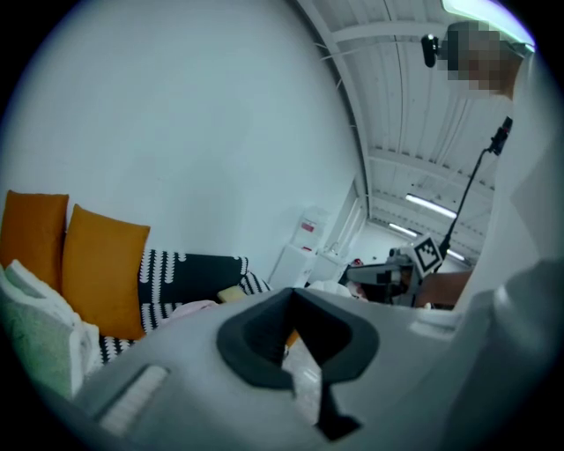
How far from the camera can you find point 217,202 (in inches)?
30.64

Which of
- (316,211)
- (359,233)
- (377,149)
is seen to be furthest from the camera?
(359,233)

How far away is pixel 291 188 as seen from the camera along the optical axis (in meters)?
1.234

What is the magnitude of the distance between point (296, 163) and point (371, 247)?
640.7cm

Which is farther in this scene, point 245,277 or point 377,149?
point 377,149

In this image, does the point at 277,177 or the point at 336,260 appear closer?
the point at 277,177

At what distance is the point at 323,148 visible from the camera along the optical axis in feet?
4.524

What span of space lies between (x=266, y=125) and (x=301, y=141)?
411 millimetres

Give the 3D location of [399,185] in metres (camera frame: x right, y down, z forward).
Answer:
(2.807, -0.974, 2.618)

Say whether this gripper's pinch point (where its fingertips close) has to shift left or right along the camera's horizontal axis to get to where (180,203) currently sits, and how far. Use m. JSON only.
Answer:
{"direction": "left", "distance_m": 0.584}

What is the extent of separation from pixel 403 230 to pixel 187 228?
265.65 inches

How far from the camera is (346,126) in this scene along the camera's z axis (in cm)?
157.6

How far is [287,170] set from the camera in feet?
3.672

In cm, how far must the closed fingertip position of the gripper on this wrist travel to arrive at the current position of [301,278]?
137.3

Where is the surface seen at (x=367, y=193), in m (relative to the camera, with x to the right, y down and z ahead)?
(2.527, -0.981, 3.704)

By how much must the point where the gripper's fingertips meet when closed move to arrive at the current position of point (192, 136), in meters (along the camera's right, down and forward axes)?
(-0.489, -0.509, 0.422)

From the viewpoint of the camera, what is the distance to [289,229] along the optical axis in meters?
1.446

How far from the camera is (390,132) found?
1470 millimetres

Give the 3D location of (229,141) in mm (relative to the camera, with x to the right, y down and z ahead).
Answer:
(-334, -499, 684)

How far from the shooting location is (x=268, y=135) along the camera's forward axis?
0.846 metres

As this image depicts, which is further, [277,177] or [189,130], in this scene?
[277,177]

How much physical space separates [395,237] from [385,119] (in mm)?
5845

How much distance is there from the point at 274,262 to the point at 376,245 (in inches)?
244.75

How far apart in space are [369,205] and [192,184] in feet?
17.451

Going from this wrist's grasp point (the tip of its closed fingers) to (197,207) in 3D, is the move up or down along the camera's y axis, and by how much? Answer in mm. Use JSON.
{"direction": "up", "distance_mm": 156}

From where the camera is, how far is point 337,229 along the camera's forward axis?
355.1cm

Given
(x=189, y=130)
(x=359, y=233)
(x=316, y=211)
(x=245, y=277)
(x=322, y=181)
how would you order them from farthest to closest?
(x=359, y=233), (x=322, y=181), (x=316, y=211), (x=245, y=277), (x=189, y=130)
